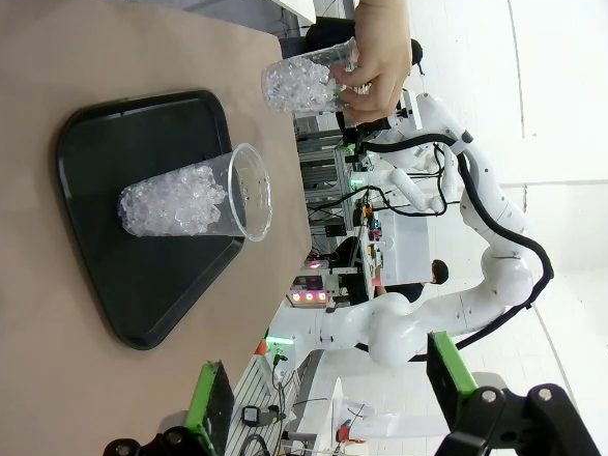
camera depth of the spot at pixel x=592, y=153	3.4 m
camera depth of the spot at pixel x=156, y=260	0.4 m
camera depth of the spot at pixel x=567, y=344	3.0 m
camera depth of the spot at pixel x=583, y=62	3.0 m
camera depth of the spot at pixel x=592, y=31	2.8 m
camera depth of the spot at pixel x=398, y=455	1.9 m
